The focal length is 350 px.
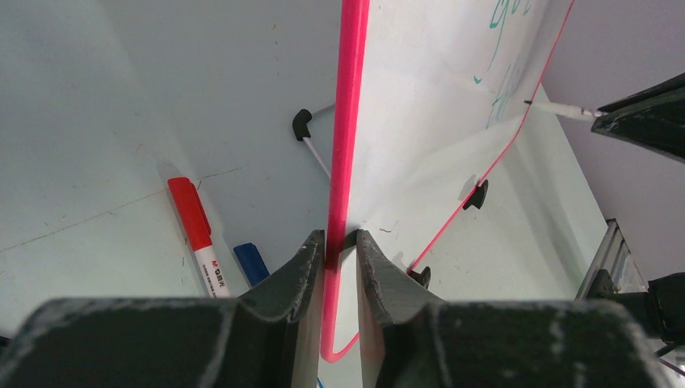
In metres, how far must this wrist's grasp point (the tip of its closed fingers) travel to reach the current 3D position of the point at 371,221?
0.015

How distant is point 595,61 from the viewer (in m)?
0.661

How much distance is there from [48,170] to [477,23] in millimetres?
215

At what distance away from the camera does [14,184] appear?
156mm

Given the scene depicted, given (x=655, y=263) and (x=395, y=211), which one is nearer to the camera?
(x=395, y=211)

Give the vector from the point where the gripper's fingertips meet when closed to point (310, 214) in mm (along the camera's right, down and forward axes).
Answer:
(-23, -4, 103)

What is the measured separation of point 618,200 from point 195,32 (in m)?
0.825

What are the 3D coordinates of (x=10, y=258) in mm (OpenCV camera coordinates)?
(-144, 27, 148)

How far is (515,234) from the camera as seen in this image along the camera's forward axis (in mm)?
440

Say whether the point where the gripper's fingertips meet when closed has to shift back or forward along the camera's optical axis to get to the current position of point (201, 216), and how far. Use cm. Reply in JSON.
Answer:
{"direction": "forward", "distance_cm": 4.6}

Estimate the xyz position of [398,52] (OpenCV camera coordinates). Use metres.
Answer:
(0.017, -0.046, 0.112)

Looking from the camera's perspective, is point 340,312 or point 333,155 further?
point 340,312

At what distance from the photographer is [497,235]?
40.9cm

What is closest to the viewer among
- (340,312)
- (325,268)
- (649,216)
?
(325,268)

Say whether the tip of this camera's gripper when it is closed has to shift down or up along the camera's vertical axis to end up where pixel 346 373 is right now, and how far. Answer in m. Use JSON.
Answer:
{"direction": "down", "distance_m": 0.100}

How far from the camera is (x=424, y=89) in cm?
14.2

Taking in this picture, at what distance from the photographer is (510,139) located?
0.435 m

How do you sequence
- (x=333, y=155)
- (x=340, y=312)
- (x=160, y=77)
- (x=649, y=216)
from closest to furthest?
(x=333, y=155)
(x=340, y=312)
(x=160, y=77)
(x=649, y=216)

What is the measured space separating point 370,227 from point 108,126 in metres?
0.152

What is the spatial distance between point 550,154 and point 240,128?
0.573 meters

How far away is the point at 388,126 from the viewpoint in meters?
0.129

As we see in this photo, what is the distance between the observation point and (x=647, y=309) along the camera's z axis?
0.461m

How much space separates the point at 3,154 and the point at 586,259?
69.7 cm

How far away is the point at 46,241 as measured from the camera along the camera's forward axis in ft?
0.513

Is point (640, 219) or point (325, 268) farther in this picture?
point (640, 219)

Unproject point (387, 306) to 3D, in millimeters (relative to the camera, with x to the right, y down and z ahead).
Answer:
(9, 23, 71)

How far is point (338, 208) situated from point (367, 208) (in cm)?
2.3
